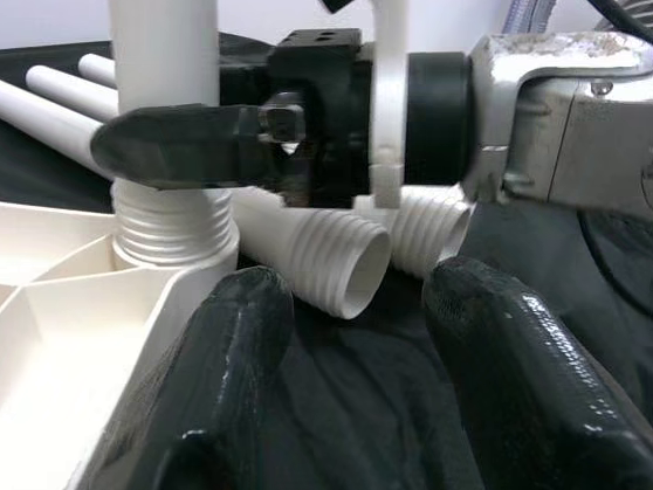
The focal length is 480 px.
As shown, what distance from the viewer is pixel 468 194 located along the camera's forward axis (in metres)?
0.176

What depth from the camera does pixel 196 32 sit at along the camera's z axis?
0.521ft

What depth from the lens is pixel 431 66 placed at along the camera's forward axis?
0.158 meters

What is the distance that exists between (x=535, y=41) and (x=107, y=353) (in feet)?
0.662

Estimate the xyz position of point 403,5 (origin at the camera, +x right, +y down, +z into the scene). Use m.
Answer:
(0.022, -0.069, 0.138)

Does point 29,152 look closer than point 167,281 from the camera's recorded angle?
No

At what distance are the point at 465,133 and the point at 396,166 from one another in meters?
0.028

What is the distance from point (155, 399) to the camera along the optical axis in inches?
2.31

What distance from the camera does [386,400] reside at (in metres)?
0.213

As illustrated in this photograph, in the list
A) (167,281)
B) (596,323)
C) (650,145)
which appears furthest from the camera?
(596,323)

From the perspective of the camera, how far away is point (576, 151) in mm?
154

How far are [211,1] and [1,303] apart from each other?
0.147 m

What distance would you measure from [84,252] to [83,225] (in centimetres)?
2.4

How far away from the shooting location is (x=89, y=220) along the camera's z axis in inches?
8.94

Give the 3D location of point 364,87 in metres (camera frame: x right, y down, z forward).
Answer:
(0.012, -0.050, 0.153)

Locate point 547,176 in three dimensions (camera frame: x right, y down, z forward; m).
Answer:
(0.074, -0.023, 0.161)

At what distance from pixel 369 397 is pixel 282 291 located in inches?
5.38

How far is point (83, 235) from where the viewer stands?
231 millimetres

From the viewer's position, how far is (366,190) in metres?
0.172

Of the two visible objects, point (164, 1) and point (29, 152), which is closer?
point (164, 1)

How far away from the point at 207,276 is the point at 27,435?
0.292 ft

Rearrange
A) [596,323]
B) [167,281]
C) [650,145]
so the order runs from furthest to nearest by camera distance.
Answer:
1. [596,323]
2. [167,281]
3. [650,145]

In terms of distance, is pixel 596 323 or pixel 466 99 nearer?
pixel 466 99
